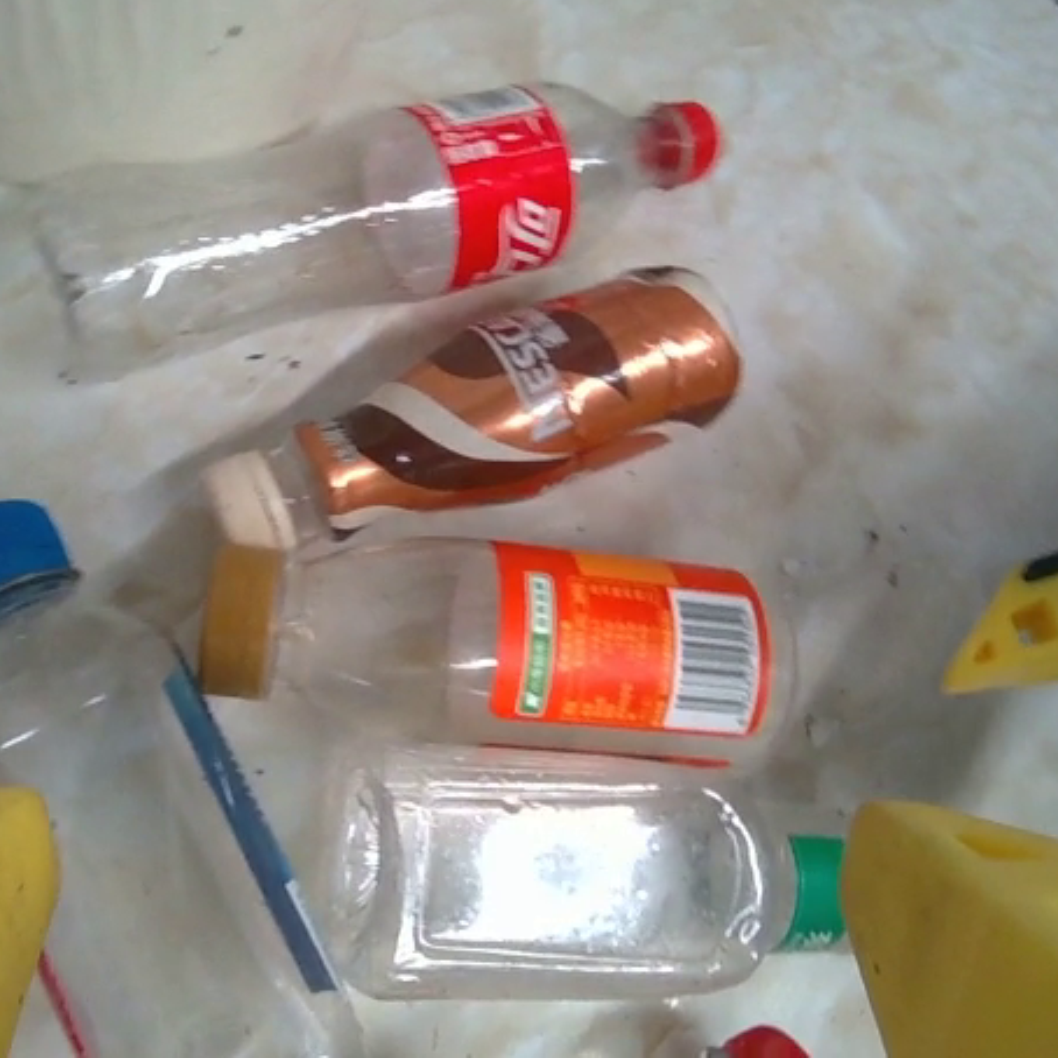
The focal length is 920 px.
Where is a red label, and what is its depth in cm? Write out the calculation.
Location: (497, 138)
Opposite edges: (478, 94), (522, 271)
Apparent size = √((522 - 478)² + (271 - 94)²) = 182 px
Physical size ≈ 5.7 cm
Depth = focal length × physical size / apparent size = 920 × 5.7 / 182 = 28.8 cm
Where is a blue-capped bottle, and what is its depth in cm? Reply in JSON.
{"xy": [182, 947], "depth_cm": 23.5}
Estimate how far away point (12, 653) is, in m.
0.249
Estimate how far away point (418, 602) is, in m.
0.233
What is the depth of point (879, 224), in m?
0.411
